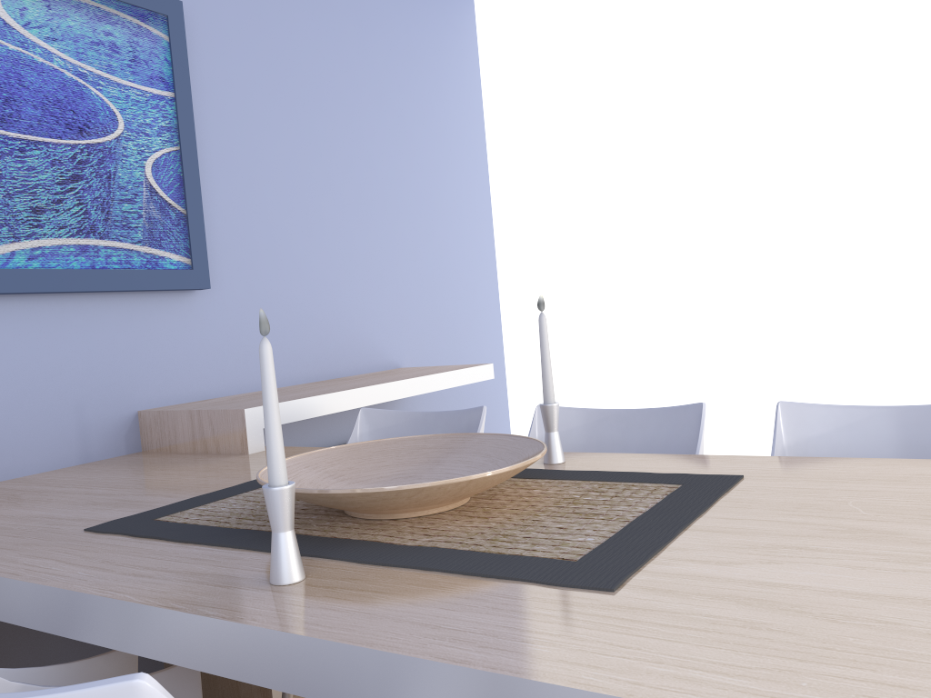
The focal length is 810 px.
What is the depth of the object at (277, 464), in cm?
102.1
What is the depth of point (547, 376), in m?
1.635
